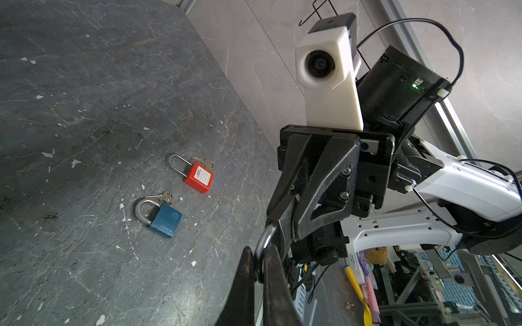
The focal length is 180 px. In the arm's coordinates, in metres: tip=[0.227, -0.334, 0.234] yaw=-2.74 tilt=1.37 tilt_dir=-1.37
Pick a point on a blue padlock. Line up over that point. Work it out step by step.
Blue padlock: at (165, 222)
Spot straight below the gripper: (114, 317)
Gap right in the picture ≈ 0.010 m
Gap up in the picture ≈ 0.099 m
Picture right, in the arm's axes = (cos(yaw), sin(yaw)) = (cos(-2.74), sin(-2.74)) = (-0.920, -0.391)
Picture up, in the arm's axes = (-sin(yaw), cos(yaw)) = (0.391, -0.920)
Move = gap right × picture right + gap up × picture up = 0.010 × (-0.920, -0.391) + 0.099 × (0.391, -0.920) = (0.030, -0.095) m
Target = tip + move = (0.227, -0.334) + (0.030, -0.095) = (0.257, -0.429) m
Length of the move = √(0.030² + (-0.095)²) = 0.100 m
Lined up before moving (within 0.02 m)? 0.100 ≥ 0.02, so no
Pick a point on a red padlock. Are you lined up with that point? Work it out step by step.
Red padlock: at (199, 178)
Spot straight below the gripper: (114, 317)
Gap right in the picture ≈ 0.036 m
Gap up in the picture ≈ 0.186 m
Picture right, in the arm's axes = (cos(yaw), sin(yaw)) = (cos(-2.74), sin(-2.74)) = (-0.920, -0.391)
Picture up, in the arm's axes = (-sin(yaw), cos(yaw)) = (0.391, -0.920)
Move = gap right × picture right + gap up × picture up = 0.036 × (-0.920, -0.391) + 0.186 × (0.391, -0.920) = (0.040, -0.185) m
Target = tip + move = (0.227, -0.334) + (0.040, -0.185) = (0.267, -0.519) m
Length of the move = √(0.040² + (-0.185)²) = 0.189 m
Lined up (within 0.02 m)? 0.189 ≥ 0.02, so no
